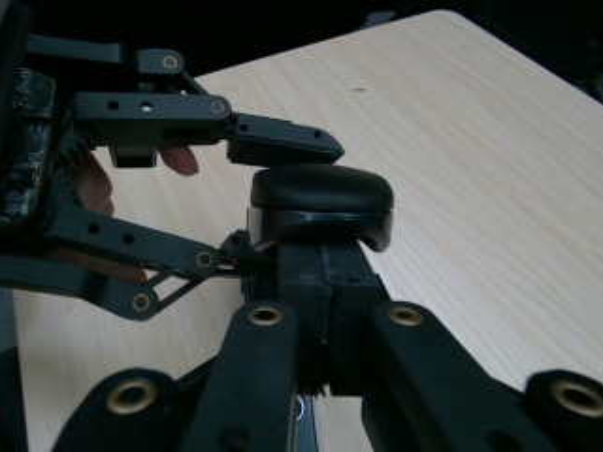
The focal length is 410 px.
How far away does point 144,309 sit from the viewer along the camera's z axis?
0.438 ft

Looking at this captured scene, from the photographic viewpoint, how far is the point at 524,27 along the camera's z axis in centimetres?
148.8

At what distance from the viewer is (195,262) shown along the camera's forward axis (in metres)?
0.143

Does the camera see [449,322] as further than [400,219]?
No

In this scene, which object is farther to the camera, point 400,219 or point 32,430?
point 400,219

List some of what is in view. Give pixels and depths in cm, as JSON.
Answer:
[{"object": "rounded black cap", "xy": [323, 193], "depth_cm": 9.8}]

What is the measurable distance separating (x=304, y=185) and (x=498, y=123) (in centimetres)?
40.2

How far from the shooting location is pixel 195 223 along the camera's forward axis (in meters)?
0.344

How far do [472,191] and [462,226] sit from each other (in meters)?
0.044

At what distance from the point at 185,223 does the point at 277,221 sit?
263 millimetres

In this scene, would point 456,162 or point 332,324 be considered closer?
point 332,324

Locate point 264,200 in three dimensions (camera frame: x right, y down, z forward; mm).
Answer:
(-9, -6, 102)

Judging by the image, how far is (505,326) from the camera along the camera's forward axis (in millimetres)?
300

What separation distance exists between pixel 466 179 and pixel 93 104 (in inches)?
12.99

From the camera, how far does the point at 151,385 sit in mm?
59

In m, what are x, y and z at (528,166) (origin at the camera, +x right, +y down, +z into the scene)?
(0.212, -0.056, 0.396)

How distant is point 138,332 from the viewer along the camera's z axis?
28.5cm

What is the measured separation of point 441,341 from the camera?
0.219 feet
